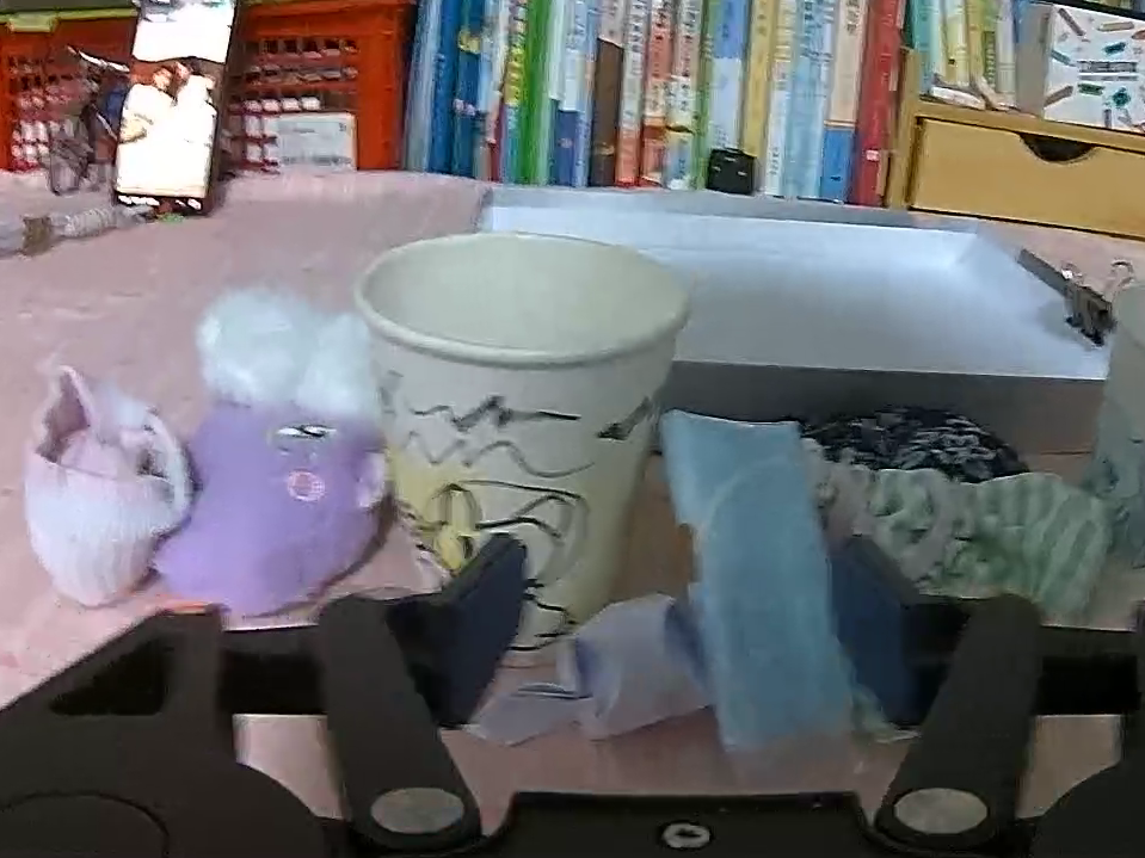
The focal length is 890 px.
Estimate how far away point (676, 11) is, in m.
0.634
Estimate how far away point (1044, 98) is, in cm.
65.2
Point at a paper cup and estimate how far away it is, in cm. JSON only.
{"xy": [521, 357], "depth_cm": 16.5}
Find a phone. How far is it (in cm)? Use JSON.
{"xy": [168, 115], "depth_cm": 50.2}
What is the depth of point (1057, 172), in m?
0.653
